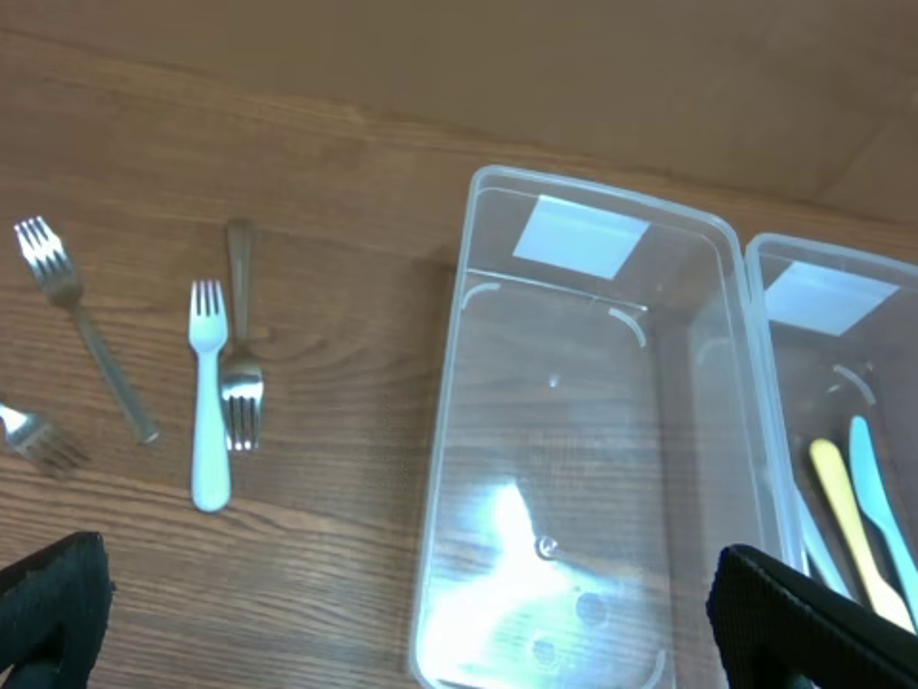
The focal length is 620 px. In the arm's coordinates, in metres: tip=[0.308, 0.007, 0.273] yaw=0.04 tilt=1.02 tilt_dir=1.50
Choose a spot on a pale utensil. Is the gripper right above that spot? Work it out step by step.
Pale utensil: at (240, 374)
Going straight down, the gripper lands at: (320, 679)
Offset right in the image ~ -0.068 m
Offset up in the image ~ 0.177 m
Image right, in the arm's axes = (cos(yaw), sin(yaw)) = (cos(0.04), sin(0.04)) = (0.999, 0.040)
Image up, in the arm's axes = (-sin(yaw), cos(yaw)) = (-0.040, 0.999)
Move = offset right * image right + offset up * image up = -0.068 * (0.999, 0.040) + 0.177 * (-0.040, 0.999) = (-0.075, 0.174) m
New position = tip + move = (0.308, 0.007) + (-0.075, 0.174) = (0.233, 0.181) m
Distance to move = sqrt((-0.075)**2 + 0.174**2) = 0.189 m
Lined up (within 0.02 m)? 0.189 >= 0.02, so no
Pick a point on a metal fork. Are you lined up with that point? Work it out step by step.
Metal fork: at (52, 266)
Going straight down, the gripper lands at: (320, 679)
Offset right in the image ~ -0.205 m
Offset up in the image ~ 0.247 m
Image right, in the arm's axes = (cos(yaw), sin(yaw)) = (cos(0.04), sin(0.04)) = (0.999, 0.040)
Image up, in the arm's axes = (-sin(yaw), cos(yaw)) = (-0.040, 0.999)
Move = offset right * image right + offset up * image up = -0.205 * (0.999, 0.040) + 0.247 * (-0.040, 0.999) = (-0.215, 0.239) m
New position = tip + move = (0.308, 0.007) + (-0.215, 0.239) = (0.093, 0.246) m
Distance to move = sqrt((-0.215)**2 + 0.239**2) = 0.321 m
Lined up (within 0.02 m)? 0.321 >= 0.02, so no
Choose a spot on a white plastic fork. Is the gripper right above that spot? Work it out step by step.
White plastic fork: at (209, 318)
Going straight down, the gripper lands at: (320, 679)
Offset right in the image ~ -0.094 m
Offset up in the image ~ 0.218 m
Image right, in the arm's axes = (cos(yaw), sin(yaw)) = (cos(0.04), sin(0.04)) = (0.999, 0.040)
Image up, in the arm's axes = (-sin(yaw), cos(yaw)) = (-0.040, 0.999)
Move = offset right * image right + offset up * image up = -0.094 * (0.999, 0.040) + 0.218 * (-0.040, 0.999) = (-0.103, 0.214) m
New position = tip + move = (0.308, 0.007) + (-0.103, 0.214) = (0.205, 0.221) m
Distance to move = sqrt((-0.103)**2 + 0.214**2) = 0.237 m
Lined up (within 0.02 m)? 0.237 >= 0.02, so no
